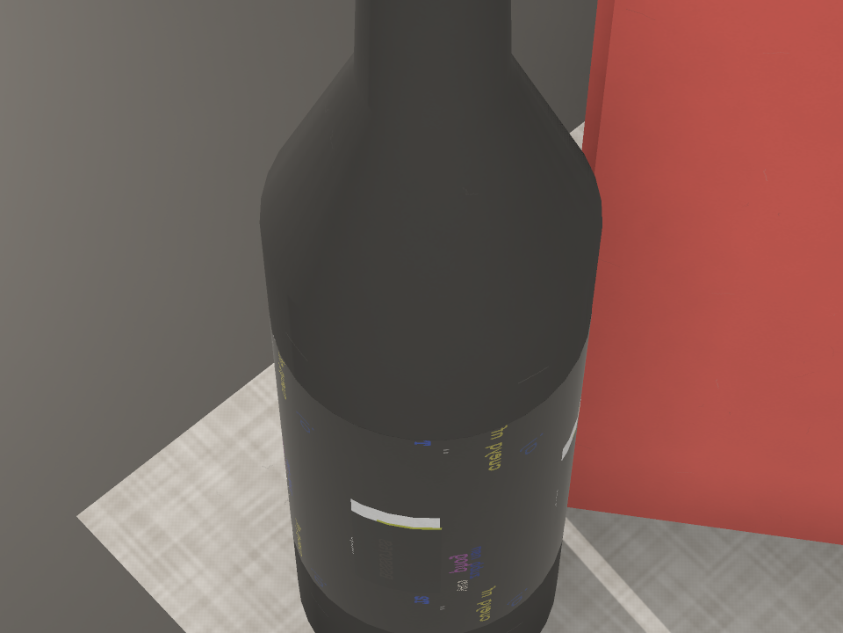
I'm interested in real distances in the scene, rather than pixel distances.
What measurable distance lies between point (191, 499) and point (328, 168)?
0.226 meters

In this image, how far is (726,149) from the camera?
50.0 cm

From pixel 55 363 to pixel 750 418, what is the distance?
0.723ft

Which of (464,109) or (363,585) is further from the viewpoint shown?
(363,585)

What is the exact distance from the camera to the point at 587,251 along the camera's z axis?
481 millimetres

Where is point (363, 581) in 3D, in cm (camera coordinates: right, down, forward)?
(-1.5, 6.9, 57.5)

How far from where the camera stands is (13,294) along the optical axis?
700 millimetres

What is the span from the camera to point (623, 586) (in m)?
0.647

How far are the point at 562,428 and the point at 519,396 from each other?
0.040 m

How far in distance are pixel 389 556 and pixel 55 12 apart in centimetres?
28.7

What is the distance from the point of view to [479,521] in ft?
1.775

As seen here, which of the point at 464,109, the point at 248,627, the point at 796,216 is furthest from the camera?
the point at 248,627

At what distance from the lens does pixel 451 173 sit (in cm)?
44.5

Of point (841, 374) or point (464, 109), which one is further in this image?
point (841, 374)

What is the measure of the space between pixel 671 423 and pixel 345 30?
21.6 centimetres

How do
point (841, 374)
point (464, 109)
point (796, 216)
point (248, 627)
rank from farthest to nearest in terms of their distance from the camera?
1. point (248, 627)
2. point (841, 374)
3. point (796, 216)
4. point (464, 109)

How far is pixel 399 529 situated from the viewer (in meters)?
0.542

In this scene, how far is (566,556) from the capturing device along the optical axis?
65.2 cm

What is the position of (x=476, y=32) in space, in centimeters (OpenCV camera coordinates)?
(1.0, -5.3, 41.8)

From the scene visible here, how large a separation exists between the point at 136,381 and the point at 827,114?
0.274 metres

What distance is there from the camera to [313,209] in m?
0.465

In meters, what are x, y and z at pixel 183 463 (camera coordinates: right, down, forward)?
(-0.072, 0.044, 0.668)
